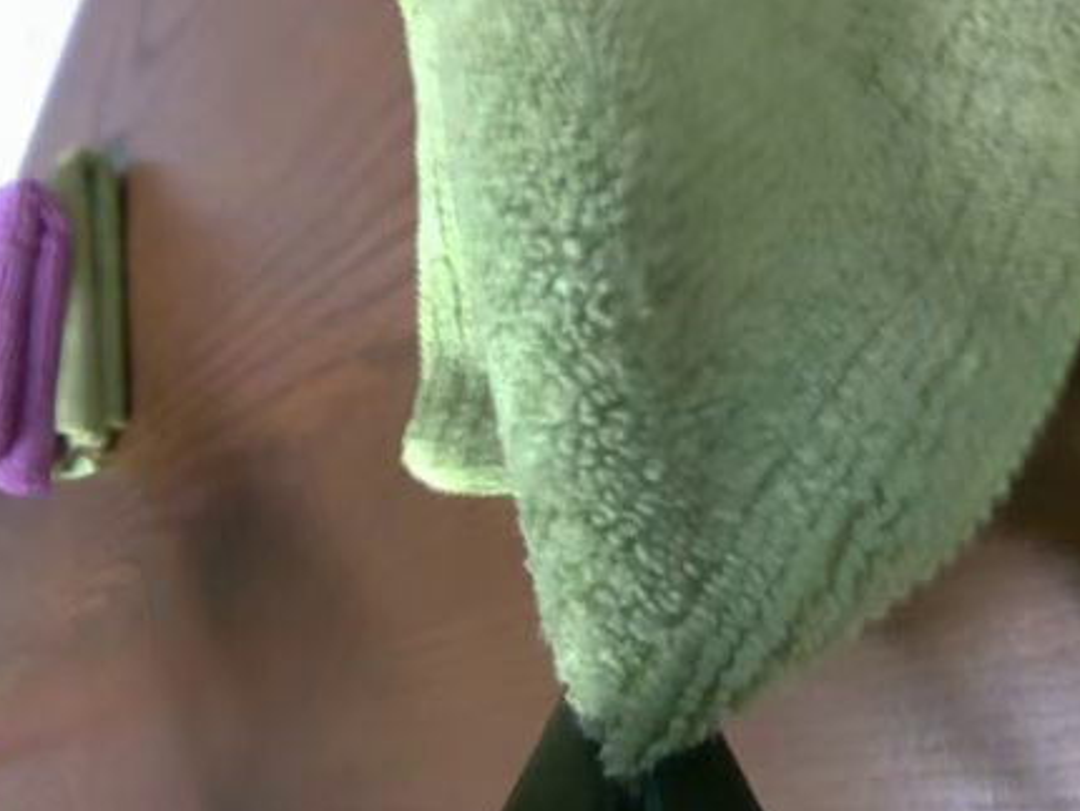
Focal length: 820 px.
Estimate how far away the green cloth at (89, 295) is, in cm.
43.7
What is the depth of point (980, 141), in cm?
10.9
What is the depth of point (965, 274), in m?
0.107
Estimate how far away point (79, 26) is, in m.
0.491
